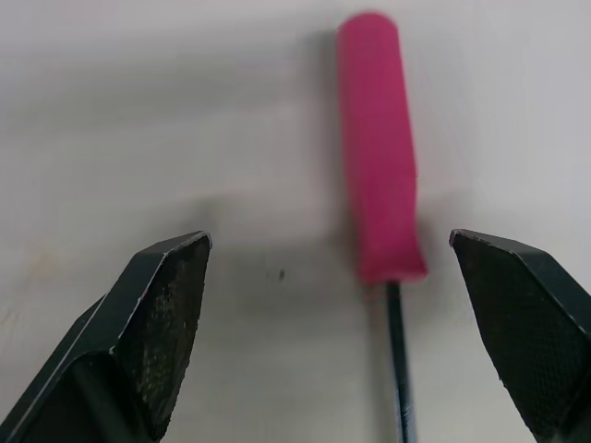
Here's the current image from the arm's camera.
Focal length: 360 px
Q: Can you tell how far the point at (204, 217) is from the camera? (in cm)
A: 11.2 cm
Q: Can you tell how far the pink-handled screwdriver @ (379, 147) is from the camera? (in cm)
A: 10.9 cm
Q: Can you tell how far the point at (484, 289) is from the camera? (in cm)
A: 8.3 cm
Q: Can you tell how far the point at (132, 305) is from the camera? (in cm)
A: 6.0 cm
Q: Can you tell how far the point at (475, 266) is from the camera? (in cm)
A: 8.7 cm
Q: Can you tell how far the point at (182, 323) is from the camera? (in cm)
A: 7.4 cm
